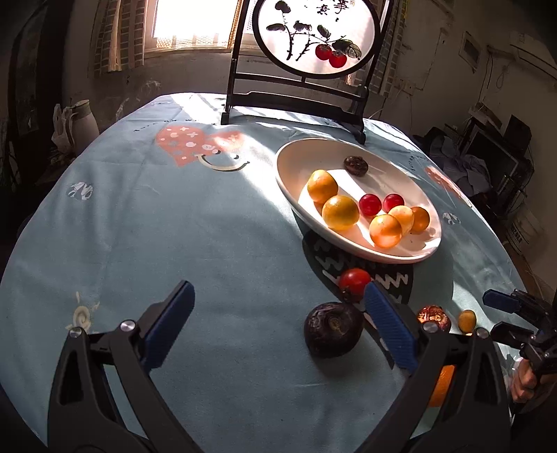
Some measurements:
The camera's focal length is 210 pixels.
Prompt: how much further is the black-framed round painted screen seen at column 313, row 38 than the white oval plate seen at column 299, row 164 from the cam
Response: Approx. 52 millimeters.

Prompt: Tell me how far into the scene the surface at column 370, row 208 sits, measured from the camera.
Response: Approx. 253 millimeters.

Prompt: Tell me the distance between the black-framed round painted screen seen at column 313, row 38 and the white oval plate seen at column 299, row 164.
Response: Approx. 350 millimeters.

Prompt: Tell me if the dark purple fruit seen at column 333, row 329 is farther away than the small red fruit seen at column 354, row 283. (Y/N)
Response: N.

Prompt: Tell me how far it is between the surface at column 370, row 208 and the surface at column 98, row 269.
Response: Approx. 309 millimeters.

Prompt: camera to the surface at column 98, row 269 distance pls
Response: Approx. 141 millimeters.

